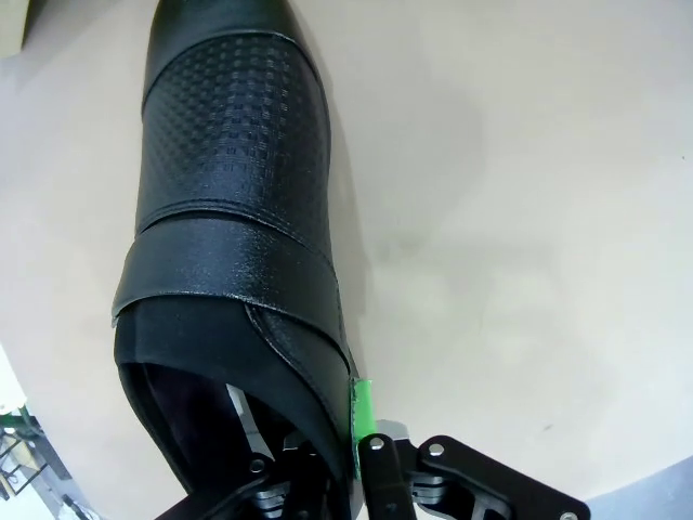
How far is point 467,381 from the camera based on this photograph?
0.185 m

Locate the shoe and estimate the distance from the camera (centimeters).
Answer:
(233, 195), 9.9 centimeters

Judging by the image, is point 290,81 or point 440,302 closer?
point 290,81

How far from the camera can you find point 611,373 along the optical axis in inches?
6.27

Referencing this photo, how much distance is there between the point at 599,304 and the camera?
15.3 cm

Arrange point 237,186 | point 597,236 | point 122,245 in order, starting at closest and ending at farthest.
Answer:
point 237,186 < point 597,236 < point 122,245

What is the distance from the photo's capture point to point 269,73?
0.117 meters

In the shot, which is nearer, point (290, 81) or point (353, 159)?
point (290, 81)

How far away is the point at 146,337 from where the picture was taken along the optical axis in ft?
0.266

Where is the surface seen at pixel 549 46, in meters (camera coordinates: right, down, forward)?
(0.088, -0.094, 0.129)

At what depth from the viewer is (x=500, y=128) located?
147 mm

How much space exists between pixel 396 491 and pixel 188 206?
0.086 meters

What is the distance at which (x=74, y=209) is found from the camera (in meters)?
0.240

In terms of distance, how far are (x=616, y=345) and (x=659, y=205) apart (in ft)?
0.227

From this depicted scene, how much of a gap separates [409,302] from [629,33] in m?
0.165

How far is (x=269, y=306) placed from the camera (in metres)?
0.089

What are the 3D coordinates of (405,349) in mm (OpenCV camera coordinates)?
(33, 38, 190)

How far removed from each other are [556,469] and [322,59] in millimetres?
248
